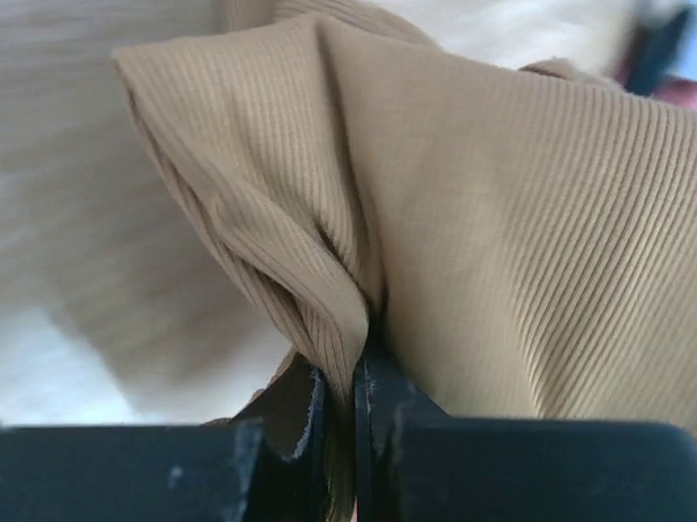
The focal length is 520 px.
What's the range from the camera to pixel column 593, row 320?
Answer:
Approx. 9.6 centimetres.
Could you check if pixel column 264, row 116 is closer to the camera than 5.9 centimetres?
Answer:
No.
What's the camera's distance to pixel column 395, row 295?
Answer:
Approx. 10.5 centimetres.
Distance from pixel column 403, row 323 to pixel column 502, row 113?
Answer:
Approx. 4.5 centimetres.
Checking: how far is pixel column 502, row 113 from my camera right now?
Answer:
Approx. 9.6 centimetres.
How far into the scene is pixel column 403, row 323, counting from the camera?
Answer:
Approx. 10.5 centimetres.
What's the z-distance of pixel column 250, row 76 from the camera?
Answer:
Approx. 9.7 centimetres.
